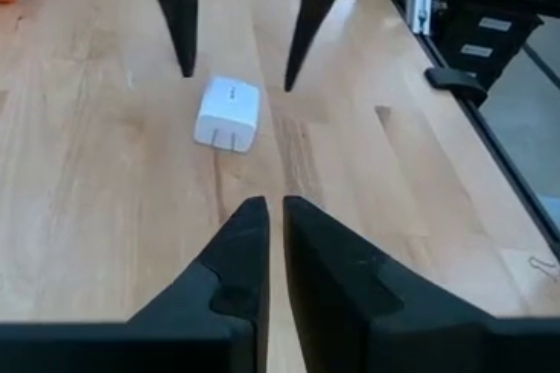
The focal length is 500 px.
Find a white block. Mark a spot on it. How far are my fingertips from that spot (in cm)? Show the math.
Where the fingertips would meet: pixel (271, 211), depth: about 11.0 cm
White block: pixel (227, 121), depth: about 32.2 cm
Ahead = object depth - fingertip depth = 32.2 - 11.0 = 21.2 cm
Right of the fingertips: about -0.9 cm
Down from the fingertips: about -2.2 cm
Distance = sqrt(ahead^2 + right^2 + down^2) = sqrt(21.2^2 + (-0.9)^2 + (-2.2)^2) = 21.3 cm
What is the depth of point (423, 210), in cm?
33.4
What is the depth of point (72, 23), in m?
0.409
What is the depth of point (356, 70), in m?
0.449
